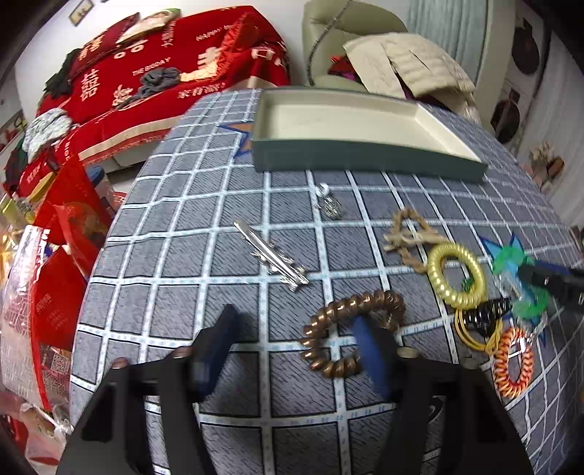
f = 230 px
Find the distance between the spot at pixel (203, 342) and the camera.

around 80 mm

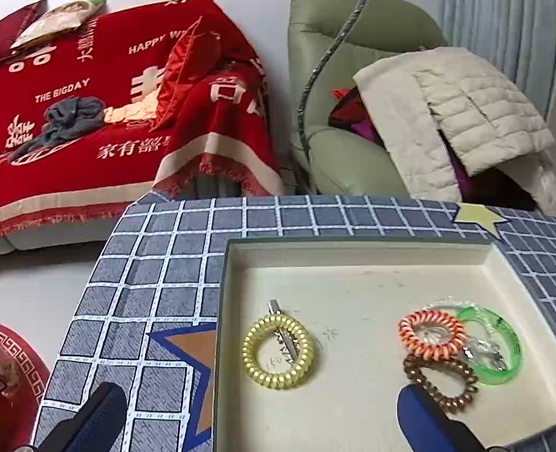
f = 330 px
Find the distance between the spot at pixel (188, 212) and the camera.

around 385 mm

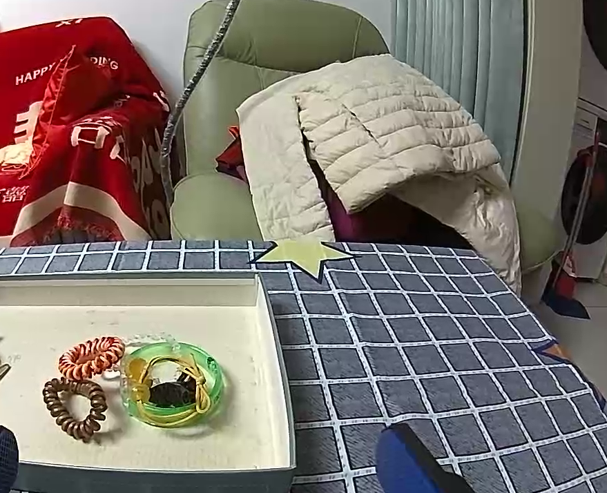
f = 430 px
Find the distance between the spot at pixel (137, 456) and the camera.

around 217 mm

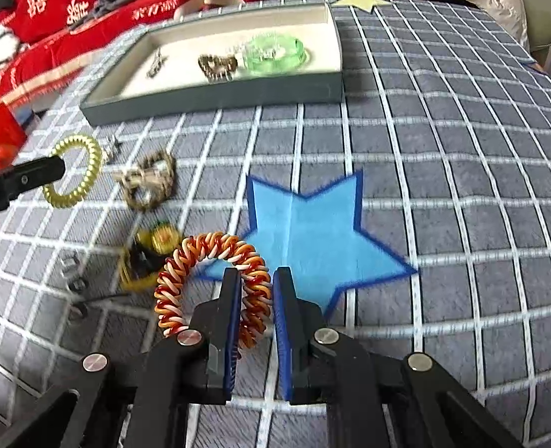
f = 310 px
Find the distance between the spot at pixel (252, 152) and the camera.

around 242 mm

